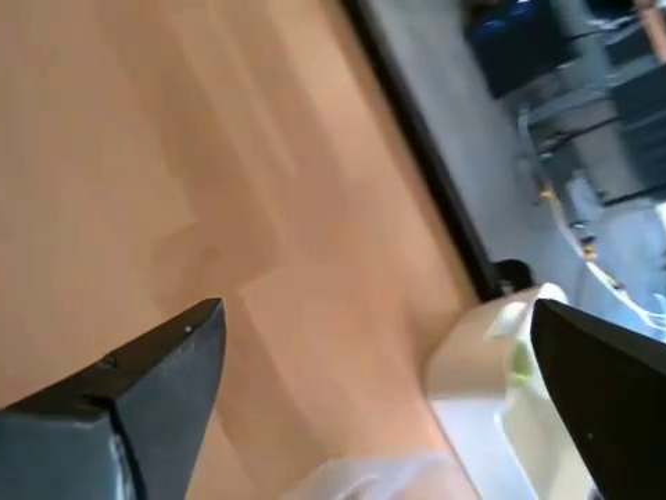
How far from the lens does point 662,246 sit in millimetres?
4164

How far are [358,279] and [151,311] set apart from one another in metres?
0.157

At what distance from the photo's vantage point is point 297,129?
34.2 centimetres

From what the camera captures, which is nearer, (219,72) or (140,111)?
(140,111)

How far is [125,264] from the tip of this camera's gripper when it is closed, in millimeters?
174

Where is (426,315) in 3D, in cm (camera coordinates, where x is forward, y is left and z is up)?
(38.7, -8.0, -5.7)

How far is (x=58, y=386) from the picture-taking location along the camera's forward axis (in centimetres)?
6.5

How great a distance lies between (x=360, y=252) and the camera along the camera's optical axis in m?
0.353

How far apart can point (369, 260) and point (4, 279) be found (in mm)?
236

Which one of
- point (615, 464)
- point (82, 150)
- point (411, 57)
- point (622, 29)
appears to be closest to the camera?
point (615, 464)

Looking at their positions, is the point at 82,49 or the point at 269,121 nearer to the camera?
the point at 82,49

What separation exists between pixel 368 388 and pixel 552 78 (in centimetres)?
292.4

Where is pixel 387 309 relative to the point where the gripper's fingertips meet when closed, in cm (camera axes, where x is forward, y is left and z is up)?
(24.8, -3.2, -2.8)

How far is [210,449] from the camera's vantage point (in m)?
0.239

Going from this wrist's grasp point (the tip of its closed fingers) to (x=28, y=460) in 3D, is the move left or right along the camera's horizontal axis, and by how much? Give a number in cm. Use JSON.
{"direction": "left", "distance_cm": 4.3}

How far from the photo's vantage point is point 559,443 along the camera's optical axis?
0.434 metres

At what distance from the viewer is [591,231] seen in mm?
3044

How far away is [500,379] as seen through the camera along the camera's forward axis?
0.307m

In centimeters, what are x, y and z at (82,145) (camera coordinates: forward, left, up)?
(23.6, 13.1, 5.5)

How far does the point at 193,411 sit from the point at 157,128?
221mm

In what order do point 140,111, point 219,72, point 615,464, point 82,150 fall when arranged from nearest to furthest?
point 615,464, point 82,150, point 140,111, point 219,72

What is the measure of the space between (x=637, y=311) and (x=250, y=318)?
3.804 metres

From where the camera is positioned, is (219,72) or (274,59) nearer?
(219,72)

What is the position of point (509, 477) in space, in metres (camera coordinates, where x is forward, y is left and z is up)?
(0.336, -0.133, -0.171)

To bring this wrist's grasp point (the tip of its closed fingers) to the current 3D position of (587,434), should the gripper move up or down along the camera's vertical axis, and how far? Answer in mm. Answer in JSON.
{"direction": "down", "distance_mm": 17}

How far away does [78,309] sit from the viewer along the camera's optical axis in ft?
0.707

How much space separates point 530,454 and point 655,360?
410mm
